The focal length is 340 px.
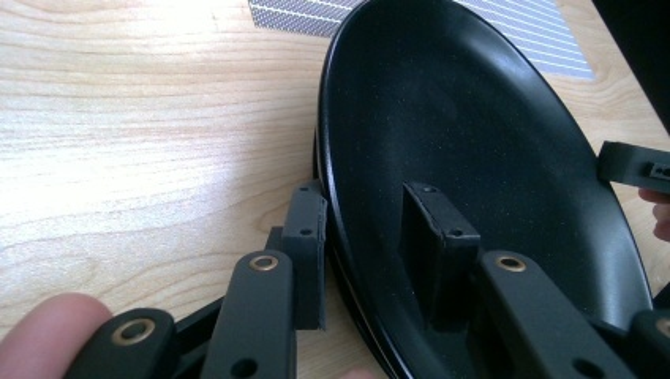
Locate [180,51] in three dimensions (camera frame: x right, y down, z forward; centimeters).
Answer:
(-6.5, -5.9, 14.5)

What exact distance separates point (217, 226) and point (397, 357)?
0.257 feet

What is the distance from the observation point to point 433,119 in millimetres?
186

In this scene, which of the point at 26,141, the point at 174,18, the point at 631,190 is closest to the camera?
the point at 26,141

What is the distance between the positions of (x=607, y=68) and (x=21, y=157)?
62.5 centimetres

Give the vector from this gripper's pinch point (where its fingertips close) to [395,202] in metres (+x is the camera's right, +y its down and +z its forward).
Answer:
(0.017, -0.002, 0.038)

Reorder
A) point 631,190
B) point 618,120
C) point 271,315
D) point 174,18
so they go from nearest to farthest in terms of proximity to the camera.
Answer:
1. point 271,315
2. point 174,18
3. point 631,190
4. point 618,120

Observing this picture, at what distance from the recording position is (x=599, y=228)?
0.660ft

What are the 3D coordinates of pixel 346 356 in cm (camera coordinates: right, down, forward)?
(0.5, 6.7, 13.8)

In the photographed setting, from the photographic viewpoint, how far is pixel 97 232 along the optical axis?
10.8 centimetres

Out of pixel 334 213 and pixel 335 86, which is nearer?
pixel 334 213

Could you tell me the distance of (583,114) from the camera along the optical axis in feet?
1.207

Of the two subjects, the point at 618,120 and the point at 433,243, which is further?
the point at 618,120

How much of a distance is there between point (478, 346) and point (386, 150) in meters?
0.103

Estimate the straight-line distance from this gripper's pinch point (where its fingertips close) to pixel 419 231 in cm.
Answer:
3.0

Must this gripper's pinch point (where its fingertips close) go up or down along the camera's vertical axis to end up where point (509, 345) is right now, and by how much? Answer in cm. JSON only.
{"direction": "down", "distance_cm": 1.8}

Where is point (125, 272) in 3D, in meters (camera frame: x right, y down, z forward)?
(-0.067, 0.026, 0.108)

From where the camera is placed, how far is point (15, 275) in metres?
0.095

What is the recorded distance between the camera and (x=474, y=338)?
72mm

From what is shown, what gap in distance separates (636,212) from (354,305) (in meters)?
0.396

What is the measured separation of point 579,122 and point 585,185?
18.7cm

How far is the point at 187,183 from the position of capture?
0.127 metres

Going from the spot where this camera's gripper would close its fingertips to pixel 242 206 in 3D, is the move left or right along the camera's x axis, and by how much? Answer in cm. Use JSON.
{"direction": "left", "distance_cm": 4.6}

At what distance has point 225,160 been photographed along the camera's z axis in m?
0.138

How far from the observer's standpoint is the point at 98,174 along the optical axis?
0.373ft

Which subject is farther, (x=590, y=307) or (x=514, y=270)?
(x=590, y=307)
